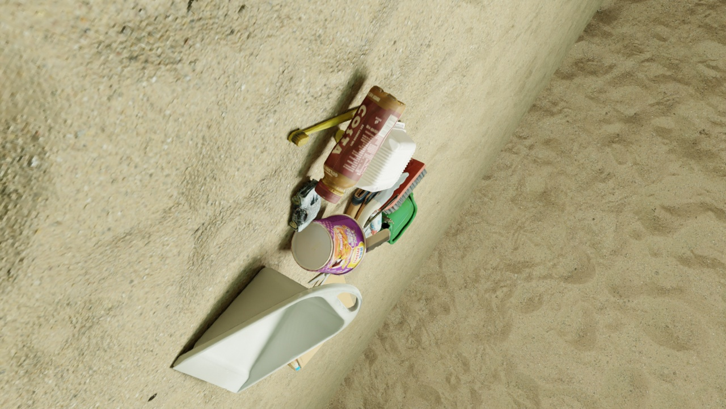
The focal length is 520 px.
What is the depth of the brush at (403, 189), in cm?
116.1
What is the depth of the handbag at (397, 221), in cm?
132.4
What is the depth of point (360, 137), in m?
0.72
